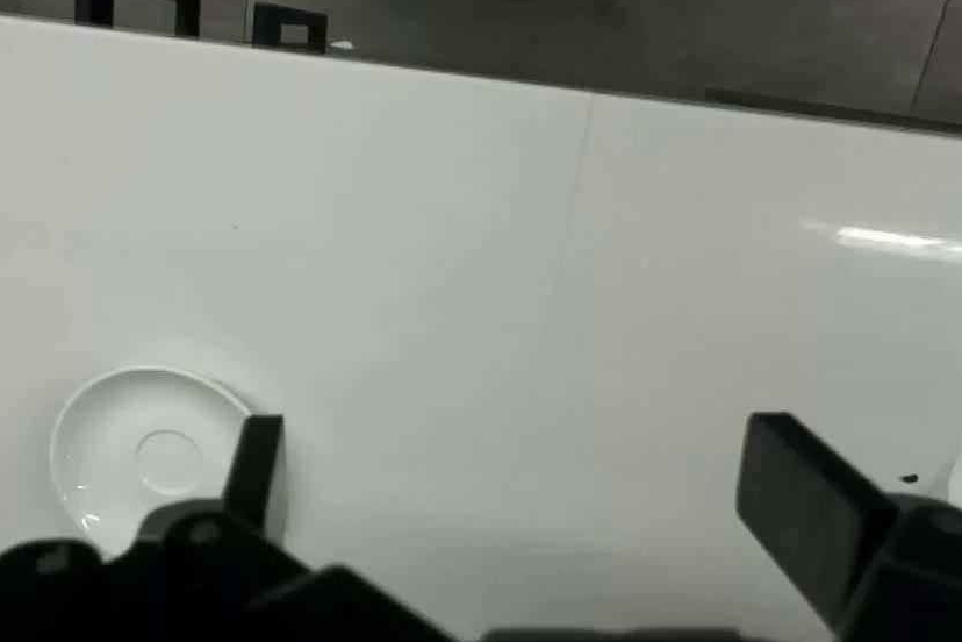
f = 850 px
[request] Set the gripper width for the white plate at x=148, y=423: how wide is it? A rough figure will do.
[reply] 4 inches
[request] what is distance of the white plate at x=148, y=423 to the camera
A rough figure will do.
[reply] 18 inches
